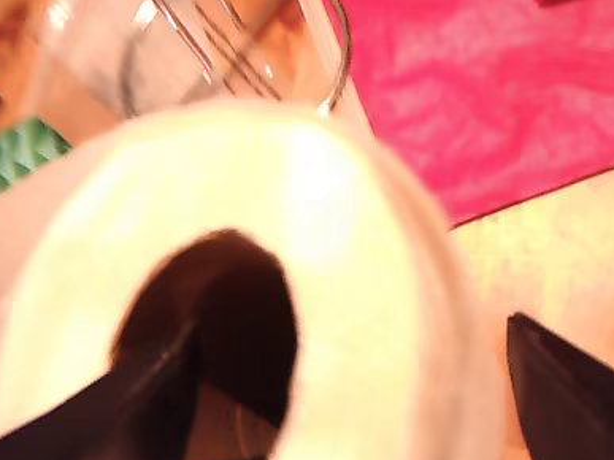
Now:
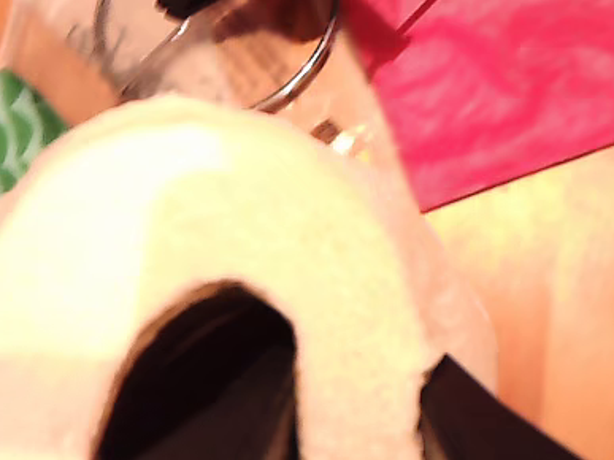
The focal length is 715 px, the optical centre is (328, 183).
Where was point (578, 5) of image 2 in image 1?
[560, 46]
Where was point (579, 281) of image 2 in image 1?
[565, 305]
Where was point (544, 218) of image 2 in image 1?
[532, 245]
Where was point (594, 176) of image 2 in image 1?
[577, 205]
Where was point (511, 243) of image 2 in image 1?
[500, 269]
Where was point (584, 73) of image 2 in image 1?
[567, 109]
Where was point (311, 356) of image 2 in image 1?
moved
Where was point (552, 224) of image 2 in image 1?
[539, 251]
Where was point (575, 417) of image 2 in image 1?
hidden
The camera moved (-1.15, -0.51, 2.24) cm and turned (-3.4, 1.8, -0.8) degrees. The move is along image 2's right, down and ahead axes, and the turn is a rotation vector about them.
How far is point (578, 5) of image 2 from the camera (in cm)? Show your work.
Same point in image 1: (560, 46)
Lens distortion: small
Without the rotation = (560, 46) rotated by (3.4, -1.8, 0.8) degrees = (540, 6)
Shift in x = 540 - 578 = -38 px
Pixels from centre = 540 - 328 = 212 px
Depth = (focal length * move right - pixels from centre * move ahead) / shift = (715 * (-1.15) - 212 * 2.24) / (-38) = (-822.25 - 474.88) / (-38) = -1297.13 / (-38) = 34.1 cm
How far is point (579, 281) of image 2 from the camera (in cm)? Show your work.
Same point in image 1: (565, 305)
Lens distortion: small
Without the rotation = (565, 305) rotated by (3.4, -1.8, 0.8) degrees = (537, 264)
Shift in x = 537 - 579 = -42 px
Pixels from centre = 537 - 328 = 209 px
Depth = (focal length * move right - pixels from centre * move ahead) / shift = (715 * (-1.15) - 209 * 2.24) / (-42) = (-822.25 - 468.16) / (-42) = -1290.41 / (-42) = 30.7 cm
